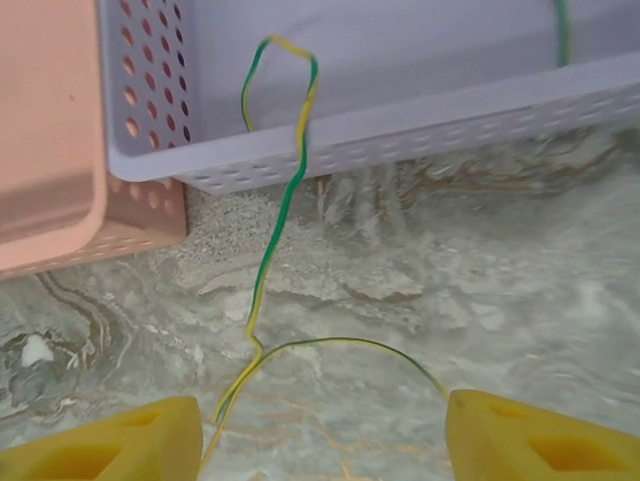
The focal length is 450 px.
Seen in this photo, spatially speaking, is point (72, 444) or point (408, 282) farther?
point (408, 282)

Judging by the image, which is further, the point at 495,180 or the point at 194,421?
the point at 495,180

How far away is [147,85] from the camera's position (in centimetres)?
20.9

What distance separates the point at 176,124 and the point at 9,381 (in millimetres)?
184

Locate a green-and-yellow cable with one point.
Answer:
[282,210]

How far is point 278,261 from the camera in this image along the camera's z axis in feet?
0.790

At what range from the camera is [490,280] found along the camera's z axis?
0.714ft

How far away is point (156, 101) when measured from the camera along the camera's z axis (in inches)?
8.43

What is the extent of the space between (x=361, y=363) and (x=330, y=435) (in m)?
0.039

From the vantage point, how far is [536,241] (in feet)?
0.708

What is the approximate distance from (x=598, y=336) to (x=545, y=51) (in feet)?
0.468

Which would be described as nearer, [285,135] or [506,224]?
[285,135]

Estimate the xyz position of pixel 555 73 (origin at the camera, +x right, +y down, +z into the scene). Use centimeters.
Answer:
(7.6, -5.4, 14.5)

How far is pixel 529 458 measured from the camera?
64mm

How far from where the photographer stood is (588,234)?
21.2 cm

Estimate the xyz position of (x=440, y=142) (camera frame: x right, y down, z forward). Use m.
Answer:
(0.056, -0.046, 0.210)

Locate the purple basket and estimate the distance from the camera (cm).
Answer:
[409,123], 15.4 cm

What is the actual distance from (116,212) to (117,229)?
0.011 meters

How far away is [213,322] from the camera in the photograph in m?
0.243

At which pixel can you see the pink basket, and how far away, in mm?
(20, 107), 288 mm
